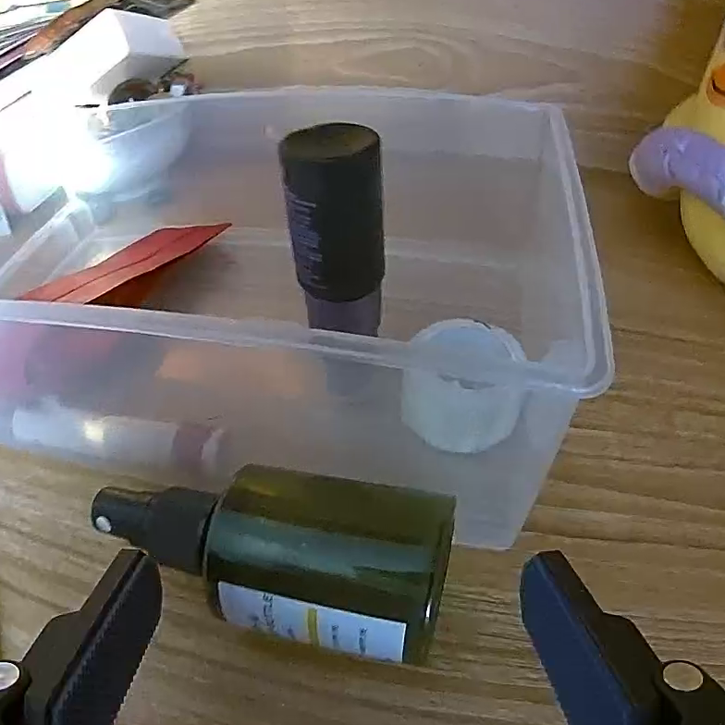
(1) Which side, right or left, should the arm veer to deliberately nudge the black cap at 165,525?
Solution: left
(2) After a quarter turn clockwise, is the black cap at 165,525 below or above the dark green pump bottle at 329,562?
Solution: above
